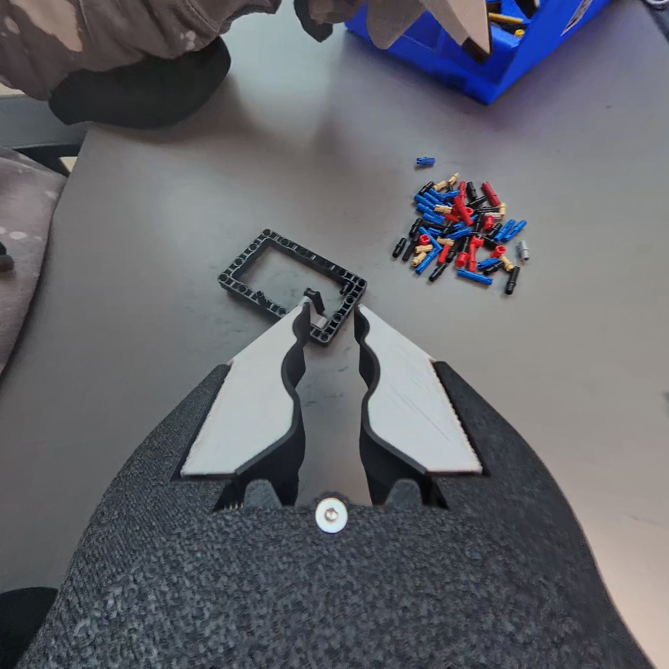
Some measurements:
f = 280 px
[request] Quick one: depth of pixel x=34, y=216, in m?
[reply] It's 0.208 metres away.
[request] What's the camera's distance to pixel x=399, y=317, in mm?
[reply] Approximately 193 millimetres.
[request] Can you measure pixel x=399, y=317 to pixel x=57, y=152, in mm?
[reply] Roughly 450 millimetres in a straight line.
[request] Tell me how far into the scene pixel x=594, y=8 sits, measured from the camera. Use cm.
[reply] Estimated at 29.6 centimetres.
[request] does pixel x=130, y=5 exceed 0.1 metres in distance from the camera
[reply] Yes.
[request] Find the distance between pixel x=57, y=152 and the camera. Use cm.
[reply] I'd say 33.4 centimetres.
